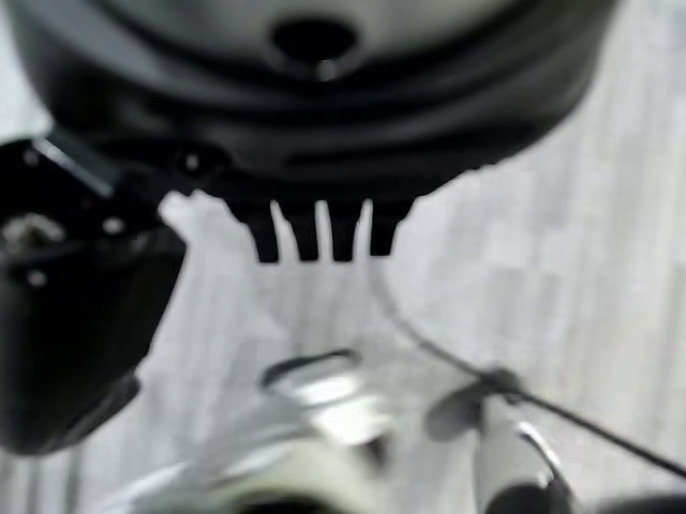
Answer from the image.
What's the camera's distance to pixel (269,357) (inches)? 23.4in
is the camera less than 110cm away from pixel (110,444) yes
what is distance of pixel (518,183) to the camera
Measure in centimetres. 64.5cm
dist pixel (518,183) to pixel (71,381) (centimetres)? 73.5cm
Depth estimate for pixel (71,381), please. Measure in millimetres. 63mm
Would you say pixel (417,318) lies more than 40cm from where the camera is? yes
